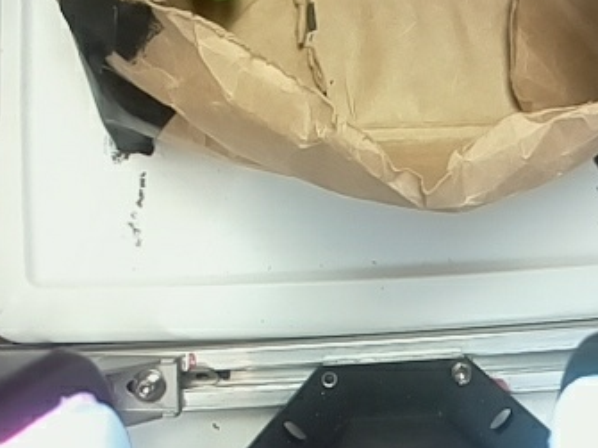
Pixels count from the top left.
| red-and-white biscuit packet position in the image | Not visible. |
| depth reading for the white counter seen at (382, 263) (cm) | 28.7 |
